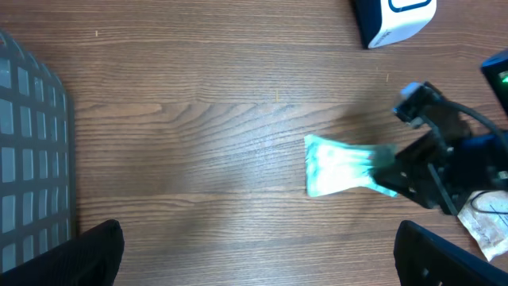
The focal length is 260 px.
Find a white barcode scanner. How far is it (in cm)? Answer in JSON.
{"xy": [392, 19], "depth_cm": 34.7}
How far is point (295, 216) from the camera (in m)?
0.37
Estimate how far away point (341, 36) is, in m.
0.40
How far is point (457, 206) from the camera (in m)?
0.26
